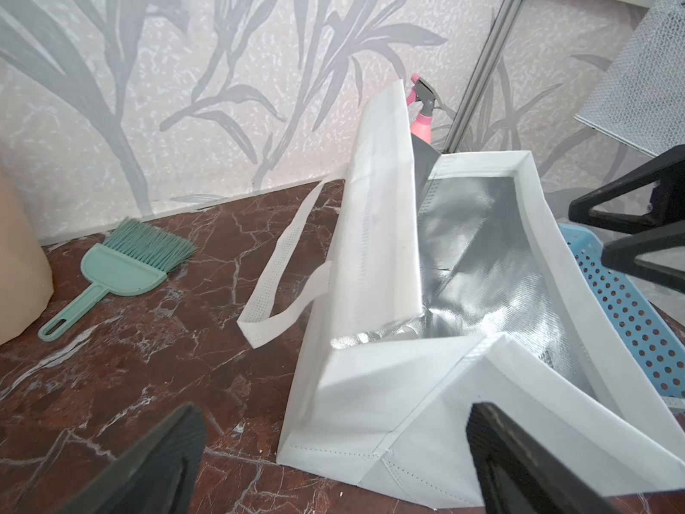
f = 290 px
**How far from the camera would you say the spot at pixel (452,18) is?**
~62.4 cm

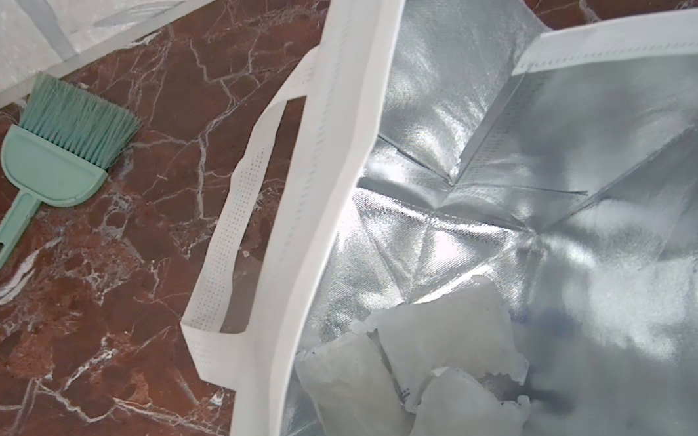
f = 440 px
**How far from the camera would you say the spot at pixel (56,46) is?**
~44.8 cm

